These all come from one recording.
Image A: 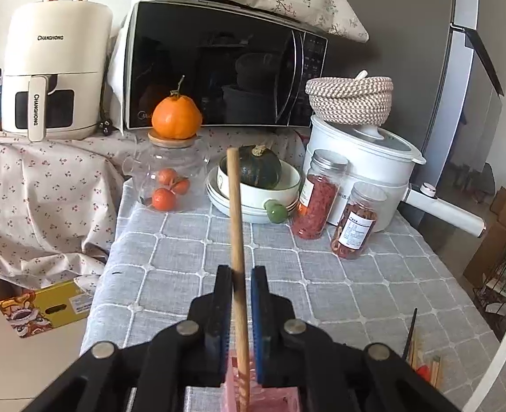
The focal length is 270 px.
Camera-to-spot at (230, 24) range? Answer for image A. 0.437 metres
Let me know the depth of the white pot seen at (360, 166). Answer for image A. 0.424 metres
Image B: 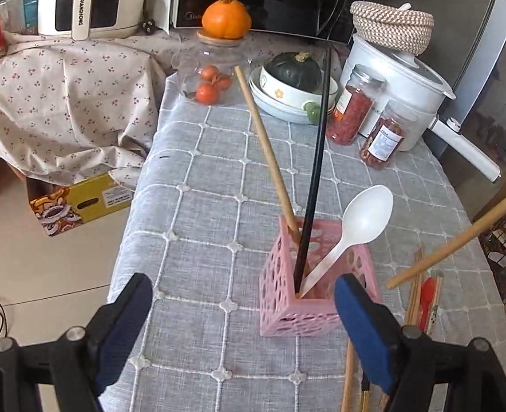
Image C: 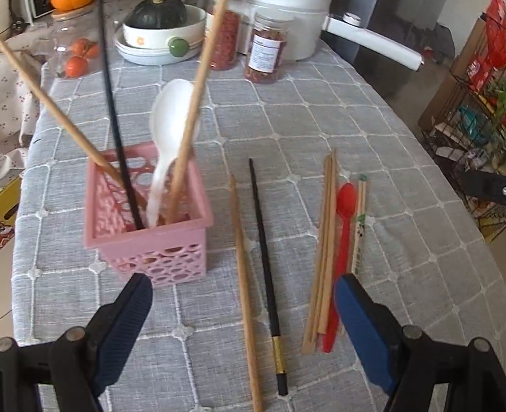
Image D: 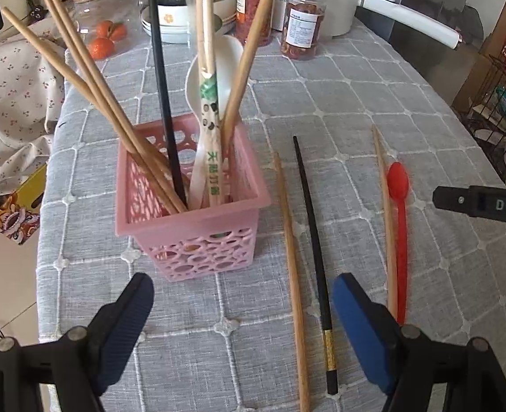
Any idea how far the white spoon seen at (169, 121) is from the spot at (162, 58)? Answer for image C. 0.303 metres
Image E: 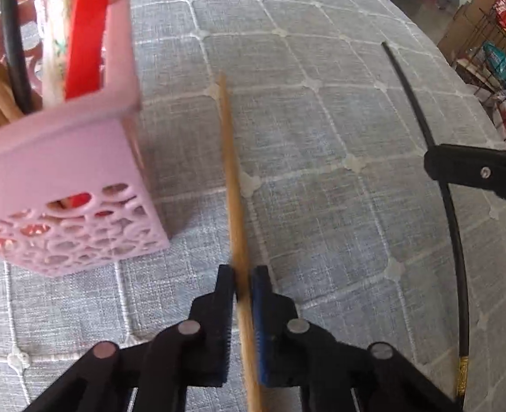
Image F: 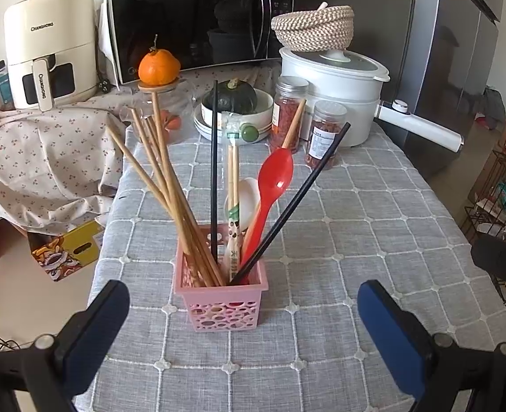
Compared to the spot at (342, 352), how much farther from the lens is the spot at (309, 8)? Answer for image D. 0.117 metres
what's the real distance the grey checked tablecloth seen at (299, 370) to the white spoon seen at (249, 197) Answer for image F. 0.186 metres
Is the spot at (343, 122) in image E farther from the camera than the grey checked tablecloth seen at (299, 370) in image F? No
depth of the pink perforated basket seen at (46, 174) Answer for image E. 0.044 metres
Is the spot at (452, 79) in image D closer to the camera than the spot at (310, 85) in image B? No
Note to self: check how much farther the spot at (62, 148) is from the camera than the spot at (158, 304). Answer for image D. 0.069 metres
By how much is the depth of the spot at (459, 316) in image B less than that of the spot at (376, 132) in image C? 0.100 metres
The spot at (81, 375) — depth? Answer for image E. 0.053 metres
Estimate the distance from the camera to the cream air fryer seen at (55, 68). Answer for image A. 0.349 metres
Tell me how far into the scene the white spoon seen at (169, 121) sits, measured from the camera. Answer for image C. 0.161 metres
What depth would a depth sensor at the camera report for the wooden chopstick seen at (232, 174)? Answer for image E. 0.142 metres
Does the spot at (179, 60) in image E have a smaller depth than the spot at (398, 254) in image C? Yes
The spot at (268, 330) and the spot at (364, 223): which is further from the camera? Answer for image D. The spot at (364, 223)
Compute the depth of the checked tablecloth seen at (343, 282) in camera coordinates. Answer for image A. 0.384 metres
